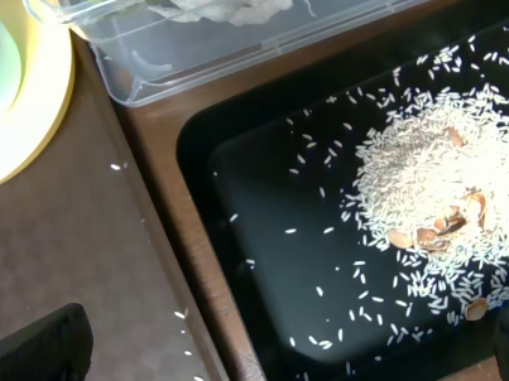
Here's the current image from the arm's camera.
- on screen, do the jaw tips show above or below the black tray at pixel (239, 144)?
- The jaw tips appear below the black tray at pixel (239, 144) in the 2D image.
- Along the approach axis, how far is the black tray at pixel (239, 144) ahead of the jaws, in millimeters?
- 190 mm more.
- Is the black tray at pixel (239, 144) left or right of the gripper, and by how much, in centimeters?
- 3.1 cm to the left, approximately.
